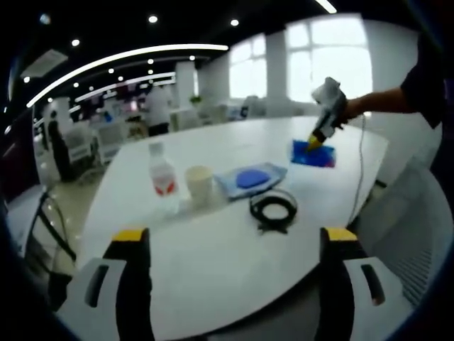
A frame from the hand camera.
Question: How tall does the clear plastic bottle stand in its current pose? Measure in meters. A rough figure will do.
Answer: It's 0.16 metres tall.

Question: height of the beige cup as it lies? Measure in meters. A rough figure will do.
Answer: It stands 0.08 metres high.

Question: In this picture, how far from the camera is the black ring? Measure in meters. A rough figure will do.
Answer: The black ring sits about 0.36 metres away.

